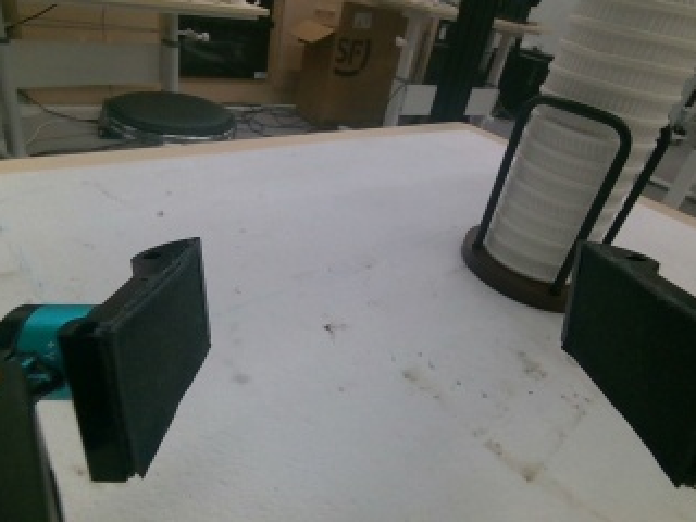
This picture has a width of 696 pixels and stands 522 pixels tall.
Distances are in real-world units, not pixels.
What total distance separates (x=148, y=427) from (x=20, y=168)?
357 mm

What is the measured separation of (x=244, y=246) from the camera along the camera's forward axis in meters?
0.316

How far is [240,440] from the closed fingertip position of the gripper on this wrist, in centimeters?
11.5

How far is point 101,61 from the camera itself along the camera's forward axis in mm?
1696

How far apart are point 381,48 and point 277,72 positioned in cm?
65.5

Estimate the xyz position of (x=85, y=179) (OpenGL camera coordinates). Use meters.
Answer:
(-0.197, 0.061, -0.352)

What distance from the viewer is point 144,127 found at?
1.087m

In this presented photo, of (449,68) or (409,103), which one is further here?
(409,103)

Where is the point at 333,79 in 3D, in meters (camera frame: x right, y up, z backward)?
(-0.077, 0.989, -2.568)

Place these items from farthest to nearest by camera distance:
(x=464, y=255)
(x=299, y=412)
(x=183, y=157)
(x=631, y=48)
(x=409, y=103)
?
(x=409, y=103)
(x=183, y=157)
(x=464, y=255)
(x=631, y=48)
(x=299, y=412)

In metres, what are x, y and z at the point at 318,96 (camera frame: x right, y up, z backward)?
(-0.165, 0.923, -2.652)

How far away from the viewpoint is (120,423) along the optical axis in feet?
0.225

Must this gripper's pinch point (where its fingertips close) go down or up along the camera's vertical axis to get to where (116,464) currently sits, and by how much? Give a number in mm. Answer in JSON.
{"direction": "down", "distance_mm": 23}

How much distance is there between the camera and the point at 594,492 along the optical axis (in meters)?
0.203

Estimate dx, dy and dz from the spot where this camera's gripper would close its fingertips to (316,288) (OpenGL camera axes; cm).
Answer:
(-2.8, -0.9, -17.8)

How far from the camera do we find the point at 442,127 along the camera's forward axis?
69.0 cm

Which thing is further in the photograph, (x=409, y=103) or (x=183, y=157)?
(x=409, y=103)

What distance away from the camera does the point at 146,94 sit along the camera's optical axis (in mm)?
1256

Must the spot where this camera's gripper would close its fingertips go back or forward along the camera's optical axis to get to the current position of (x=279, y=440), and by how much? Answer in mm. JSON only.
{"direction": "forward", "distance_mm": 82}

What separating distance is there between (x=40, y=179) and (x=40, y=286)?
0.437ft

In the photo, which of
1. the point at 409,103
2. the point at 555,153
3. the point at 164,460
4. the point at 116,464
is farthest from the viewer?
the point at 409,103

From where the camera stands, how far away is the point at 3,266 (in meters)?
0.252

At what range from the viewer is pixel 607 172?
0.277 meters

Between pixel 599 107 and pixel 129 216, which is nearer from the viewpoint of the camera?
pixel 599 107

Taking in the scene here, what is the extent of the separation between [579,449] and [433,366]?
77 millimetres

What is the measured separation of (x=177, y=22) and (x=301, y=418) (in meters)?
1.955

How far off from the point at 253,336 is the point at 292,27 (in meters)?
2.870
